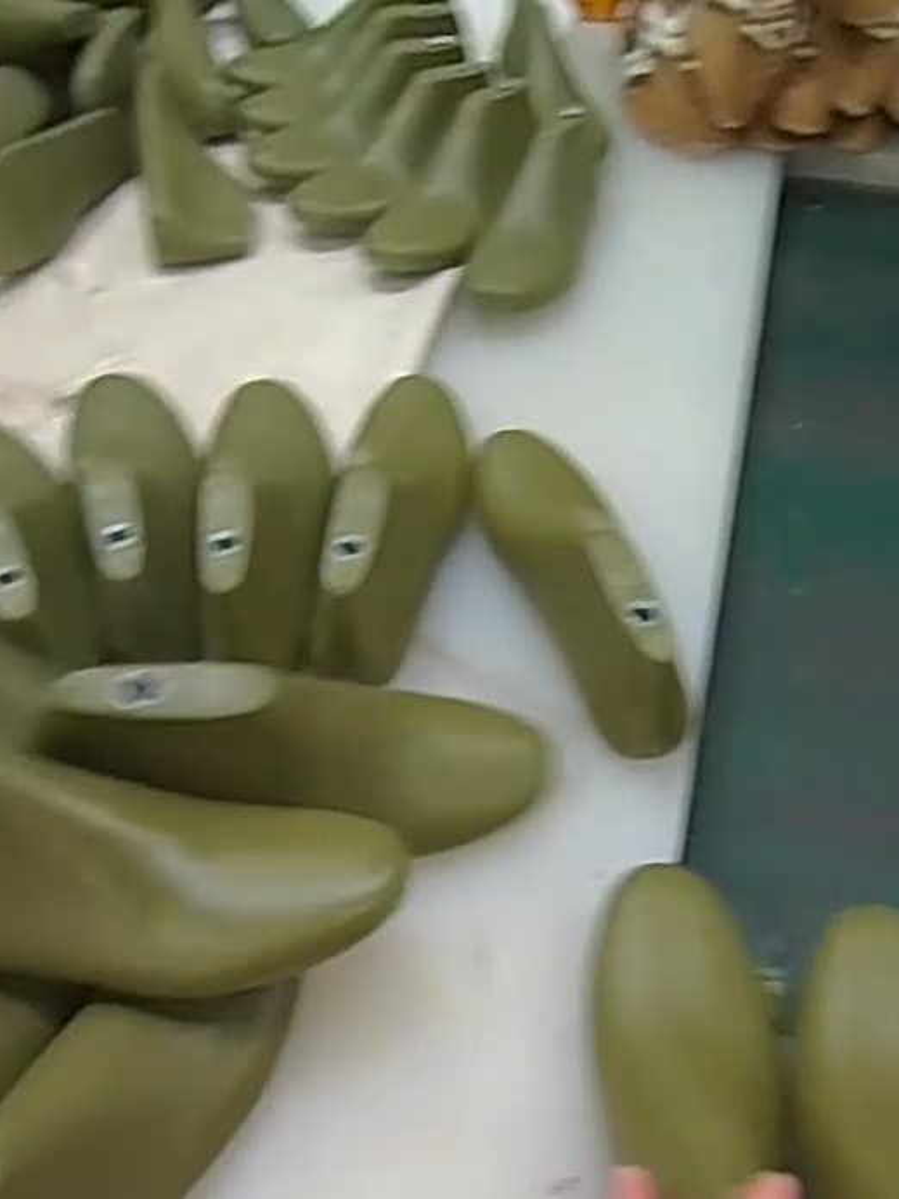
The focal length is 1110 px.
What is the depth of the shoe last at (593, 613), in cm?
62.4
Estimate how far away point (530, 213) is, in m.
0.831
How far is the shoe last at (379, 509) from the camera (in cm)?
65.2
